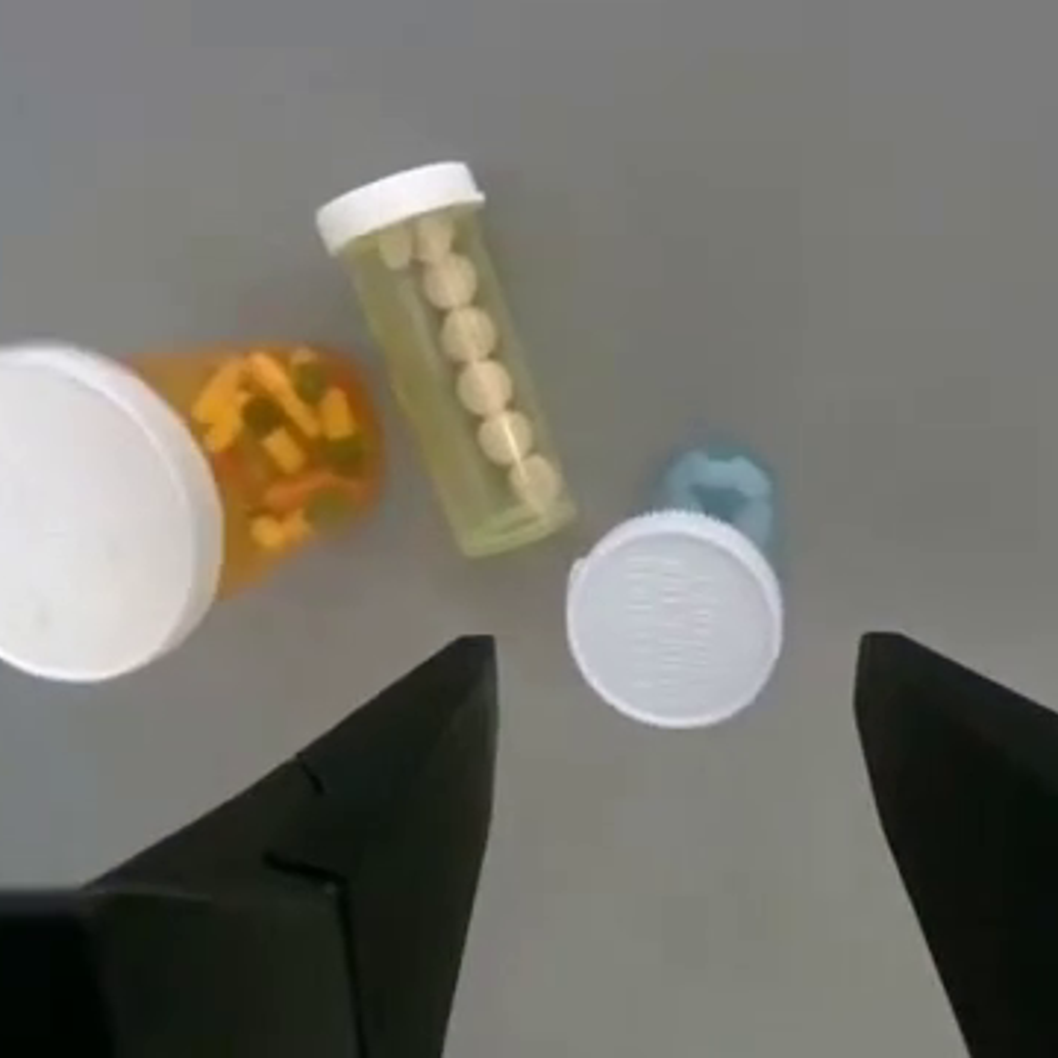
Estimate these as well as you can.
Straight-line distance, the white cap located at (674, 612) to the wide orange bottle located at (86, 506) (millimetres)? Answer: 75 millimetres
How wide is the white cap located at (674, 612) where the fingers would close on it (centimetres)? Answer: 2.6 centimetres
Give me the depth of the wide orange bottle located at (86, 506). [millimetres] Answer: 120 millimetres
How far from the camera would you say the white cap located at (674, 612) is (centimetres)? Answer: 11.4 centimetres
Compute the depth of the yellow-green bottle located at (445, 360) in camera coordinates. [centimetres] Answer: 16.2 centimetres
